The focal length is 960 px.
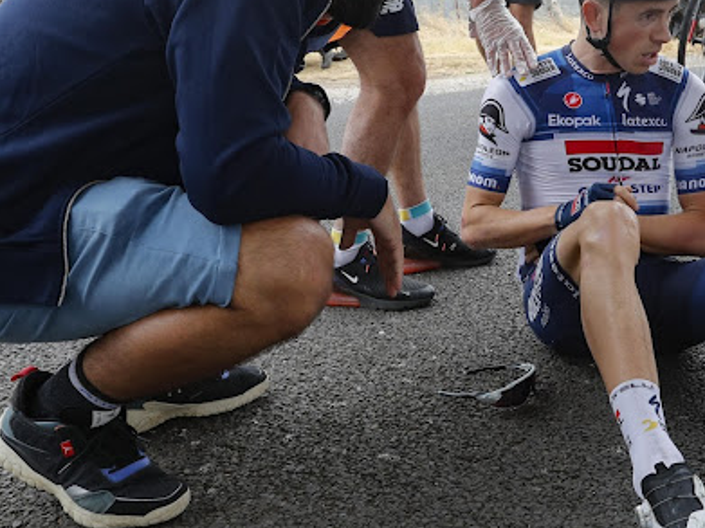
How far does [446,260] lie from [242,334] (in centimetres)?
188

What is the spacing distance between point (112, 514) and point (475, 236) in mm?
1063

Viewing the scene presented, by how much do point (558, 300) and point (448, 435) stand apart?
1.39 ft

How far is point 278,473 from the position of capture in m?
2.21

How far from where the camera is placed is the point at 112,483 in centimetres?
204

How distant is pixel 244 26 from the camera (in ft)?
5.55

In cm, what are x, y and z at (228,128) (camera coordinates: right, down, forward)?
(-22, -24, 175)

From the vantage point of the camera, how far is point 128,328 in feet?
6.57

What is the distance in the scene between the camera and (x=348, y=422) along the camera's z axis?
2437 millimetres

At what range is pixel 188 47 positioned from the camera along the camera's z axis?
67.4 inches

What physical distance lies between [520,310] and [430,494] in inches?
47.6

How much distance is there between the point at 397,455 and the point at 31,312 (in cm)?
85

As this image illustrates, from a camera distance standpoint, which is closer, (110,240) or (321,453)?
(110,240)

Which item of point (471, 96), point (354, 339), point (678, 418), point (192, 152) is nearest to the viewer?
point (192, 152)

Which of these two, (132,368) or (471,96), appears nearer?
(132,368)

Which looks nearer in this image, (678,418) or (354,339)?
(678,418)

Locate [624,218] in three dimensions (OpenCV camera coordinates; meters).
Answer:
(0.59, -0.10, 2.06)

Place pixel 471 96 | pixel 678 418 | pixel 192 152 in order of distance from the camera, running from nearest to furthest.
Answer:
pixel 192 152
pixel 678 418
pixel 471 96

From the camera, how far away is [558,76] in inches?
98.1

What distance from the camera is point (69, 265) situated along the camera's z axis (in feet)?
6.42

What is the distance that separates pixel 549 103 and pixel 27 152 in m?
1.29

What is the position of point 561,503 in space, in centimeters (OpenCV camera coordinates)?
(42, 48, 194)

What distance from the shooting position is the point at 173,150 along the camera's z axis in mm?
2103
